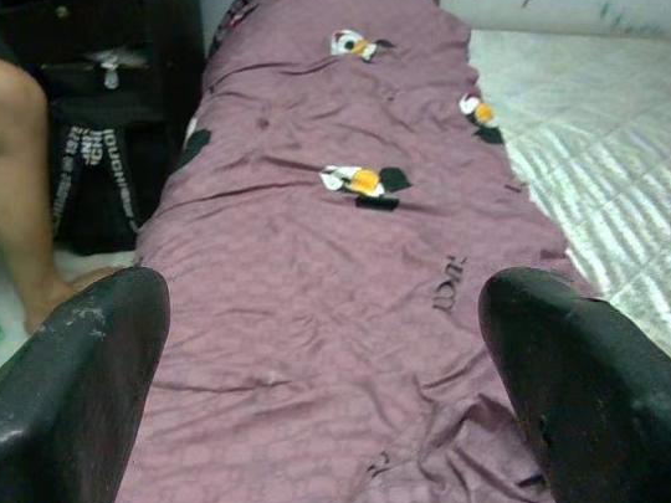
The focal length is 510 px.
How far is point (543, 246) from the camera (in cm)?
59.7
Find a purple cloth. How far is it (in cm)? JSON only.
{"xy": [326, 383], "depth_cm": 45.6}
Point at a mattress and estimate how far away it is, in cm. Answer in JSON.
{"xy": [592, 107], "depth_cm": 92.1}
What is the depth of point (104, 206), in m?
1.076
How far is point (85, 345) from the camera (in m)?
0.066
